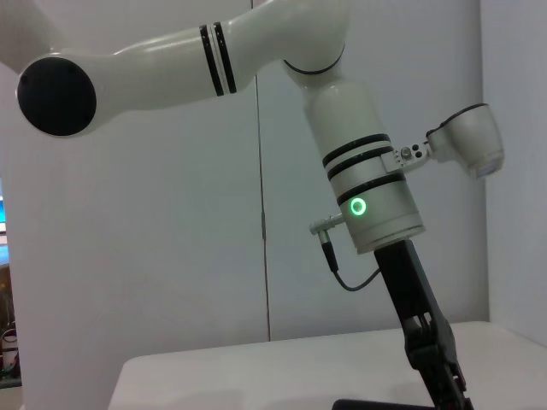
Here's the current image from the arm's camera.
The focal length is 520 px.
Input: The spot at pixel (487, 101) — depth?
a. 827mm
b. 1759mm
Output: a. 827mm
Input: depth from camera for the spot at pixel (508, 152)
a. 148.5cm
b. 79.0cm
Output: b. 79.0cm
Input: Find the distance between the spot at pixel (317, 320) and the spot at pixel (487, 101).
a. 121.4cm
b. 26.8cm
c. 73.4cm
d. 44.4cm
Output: d. 44.4cm
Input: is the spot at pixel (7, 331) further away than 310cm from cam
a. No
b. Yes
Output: a. No
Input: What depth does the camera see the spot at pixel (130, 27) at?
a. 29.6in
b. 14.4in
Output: a. 29.6in
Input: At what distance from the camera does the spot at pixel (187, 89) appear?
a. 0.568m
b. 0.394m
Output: b. 0.394m
